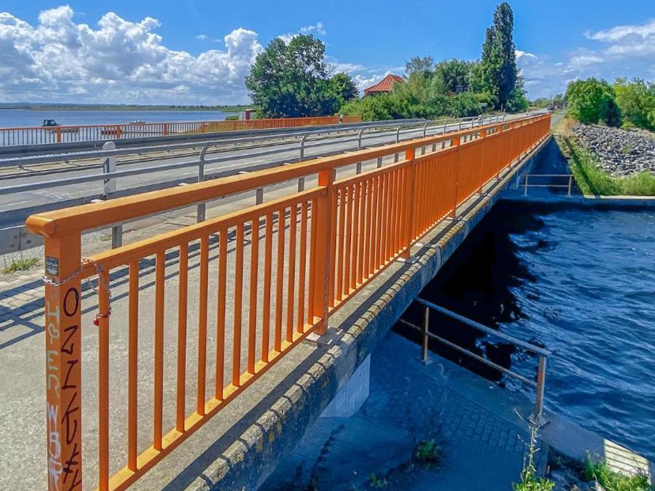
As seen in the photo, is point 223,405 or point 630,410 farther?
point 630,410

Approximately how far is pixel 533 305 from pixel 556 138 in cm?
2941

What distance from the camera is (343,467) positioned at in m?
4.61

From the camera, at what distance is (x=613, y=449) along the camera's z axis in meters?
6.73

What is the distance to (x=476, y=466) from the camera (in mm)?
5179

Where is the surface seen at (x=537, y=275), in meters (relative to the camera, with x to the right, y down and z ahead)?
(5.38, 0.76, 16.09)

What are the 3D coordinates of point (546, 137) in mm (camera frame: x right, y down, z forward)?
(11164, -5513, 31934)

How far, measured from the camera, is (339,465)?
4626mm

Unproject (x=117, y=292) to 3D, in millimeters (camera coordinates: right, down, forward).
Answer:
(-1753, 385, 5149)

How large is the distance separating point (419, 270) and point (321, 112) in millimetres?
63473

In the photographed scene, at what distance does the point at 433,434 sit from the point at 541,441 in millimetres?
1456

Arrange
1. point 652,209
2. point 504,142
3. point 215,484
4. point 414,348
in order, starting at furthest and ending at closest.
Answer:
point 652,209 → point 504,142 → point 414,348 → point 215,484

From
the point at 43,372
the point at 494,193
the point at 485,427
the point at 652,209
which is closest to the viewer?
the point at 43,372

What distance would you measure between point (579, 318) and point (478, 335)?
3368mm

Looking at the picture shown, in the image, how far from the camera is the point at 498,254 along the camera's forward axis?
17.7 meters

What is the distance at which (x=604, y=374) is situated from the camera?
10117mm

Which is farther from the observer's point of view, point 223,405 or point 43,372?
point 43,372

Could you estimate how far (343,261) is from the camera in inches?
172

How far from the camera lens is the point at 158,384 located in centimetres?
240

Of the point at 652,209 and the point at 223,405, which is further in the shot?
the point at 652,209

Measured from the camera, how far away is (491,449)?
562 centimetres

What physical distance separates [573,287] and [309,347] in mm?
12659

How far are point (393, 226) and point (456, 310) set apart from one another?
6.74 m
